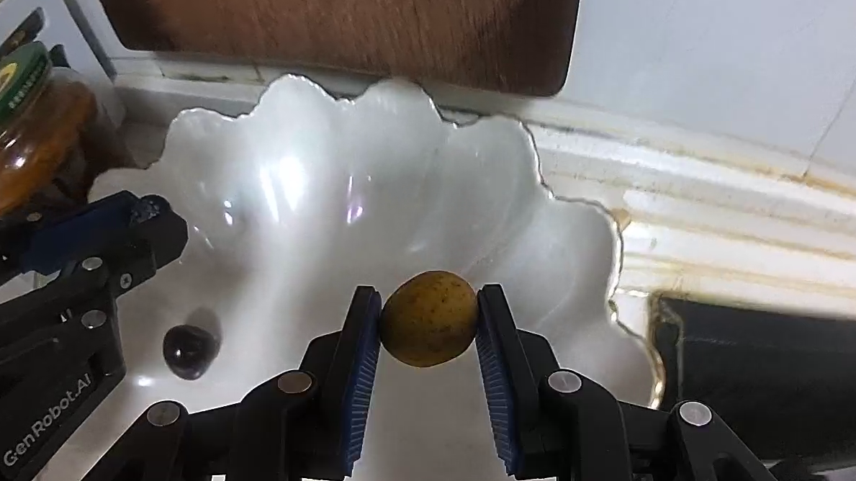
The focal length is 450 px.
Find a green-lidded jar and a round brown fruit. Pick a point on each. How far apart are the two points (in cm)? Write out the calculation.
Green-lidded jar: pixel (59, 146), depth ≈ 17.4 cm
Round brown fruit: pixel (427, 325), depth ≈ 10.2 cm
Gap across the image ≈ 20.0 cm
Depth gap = 17.4 − 10.2 = 7.2 cm
Total distance = √(gap across the image² + depth gap²) = √(20.0² + 7.2²) = 21.3 cm
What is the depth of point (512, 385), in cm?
7.4
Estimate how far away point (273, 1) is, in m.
0.173
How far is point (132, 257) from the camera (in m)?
0.118
